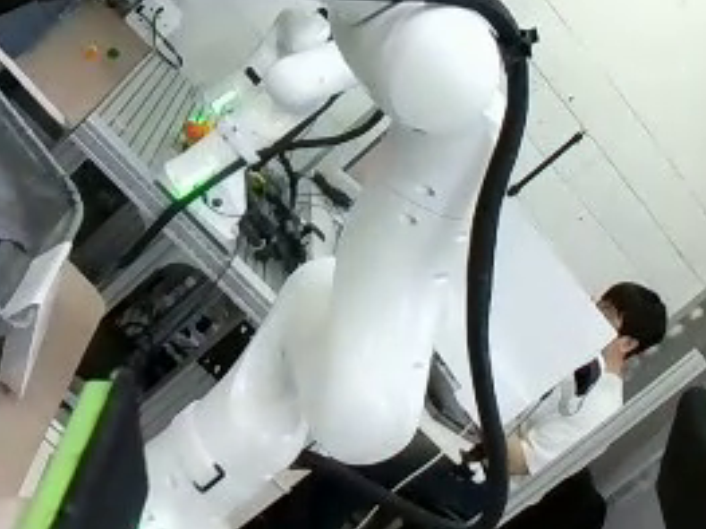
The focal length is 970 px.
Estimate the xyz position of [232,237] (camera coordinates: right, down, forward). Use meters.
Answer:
(-0.242, -0.052, 1.949)

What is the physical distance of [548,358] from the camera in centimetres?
190.8

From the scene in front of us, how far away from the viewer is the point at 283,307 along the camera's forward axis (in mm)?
957

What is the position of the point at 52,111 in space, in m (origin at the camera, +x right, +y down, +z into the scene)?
(-0.557, -0.277, 1.731)

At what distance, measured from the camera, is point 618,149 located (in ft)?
11.643

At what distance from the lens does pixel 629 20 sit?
11.051 ft

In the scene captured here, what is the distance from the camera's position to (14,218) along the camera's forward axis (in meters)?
0.952

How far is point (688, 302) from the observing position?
152.21 inches

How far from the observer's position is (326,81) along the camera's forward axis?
1.924 metres

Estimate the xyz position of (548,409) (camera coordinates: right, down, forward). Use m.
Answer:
(0.398, 0.299, 1.949)

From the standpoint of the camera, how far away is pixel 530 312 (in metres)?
1.930

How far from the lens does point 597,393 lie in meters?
2.037
